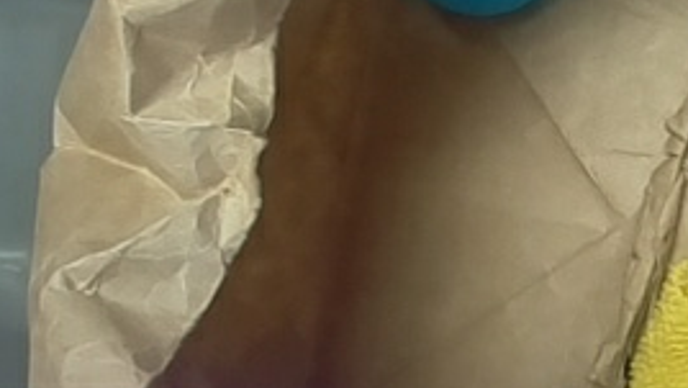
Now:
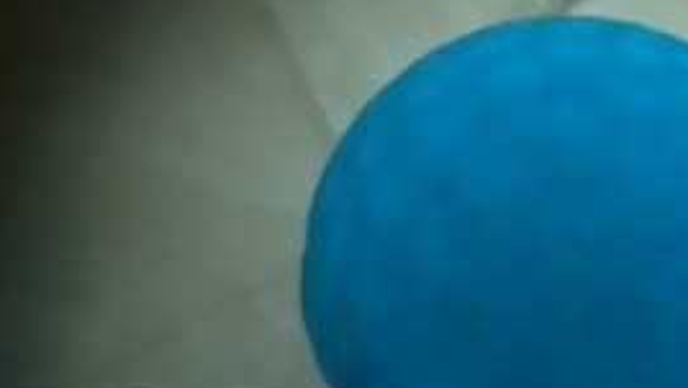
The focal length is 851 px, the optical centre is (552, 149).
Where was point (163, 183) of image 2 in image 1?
[482, 212]
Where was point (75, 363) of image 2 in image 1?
[435, 335]
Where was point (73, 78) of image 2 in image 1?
[419, 152]
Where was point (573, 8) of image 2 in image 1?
out of view
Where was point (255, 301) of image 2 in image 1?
[549, 282]
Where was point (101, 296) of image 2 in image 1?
[452, 289]
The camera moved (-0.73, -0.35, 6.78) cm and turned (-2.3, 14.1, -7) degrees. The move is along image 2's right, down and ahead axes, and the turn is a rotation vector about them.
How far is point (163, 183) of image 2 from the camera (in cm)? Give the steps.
Same point in image 1: (482, 212)
Lens distortion: small
Without the rotation = (482, 212) rotated by (2.3, -14.1, 7) degrees = (258, 157)
Parallax in x = 258 - 163 = 95 px
Pixels from centre = 258 - 552 = -294 px
Depth = (focal length × move right - pixels from centre × move ahead) / parallax = (851 × (-0.73) - (-294) × 6.78) / 95 = (-621.23 - (-1993.32)) / 95 = 1372.09 / 95 = 14.4 cm
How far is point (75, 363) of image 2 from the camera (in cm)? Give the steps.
Same point in image 1: (435, 335)
Lens distortion: too large to triangulate
Depth ≈ 13.4 cm
